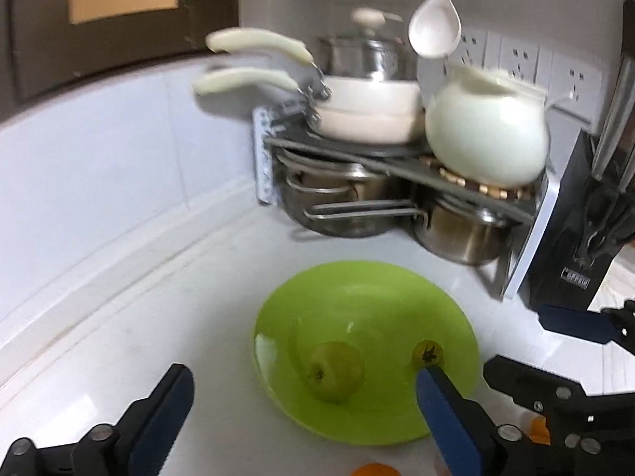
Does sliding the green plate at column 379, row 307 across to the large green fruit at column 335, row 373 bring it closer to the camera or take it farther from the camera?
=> Closer
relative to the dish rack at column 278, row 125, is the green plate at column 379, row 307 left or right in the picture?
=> Right
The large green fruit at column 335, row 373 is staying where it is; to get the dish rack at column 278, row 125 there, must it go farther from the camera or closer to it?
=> Closer
